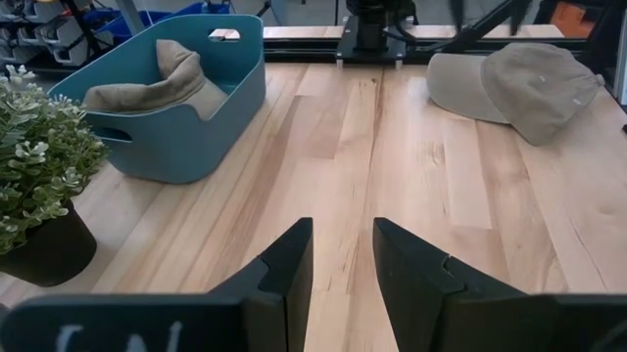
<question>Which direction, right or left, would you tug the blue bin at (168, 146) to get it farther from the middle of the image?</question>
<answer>Left</answer>
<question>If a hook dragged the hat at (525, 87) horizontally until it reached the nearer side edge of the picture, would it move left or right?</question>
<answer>Right</answer>
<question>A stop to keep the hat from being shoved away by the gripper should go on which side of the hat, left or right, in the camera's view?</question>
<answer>Right</answer>
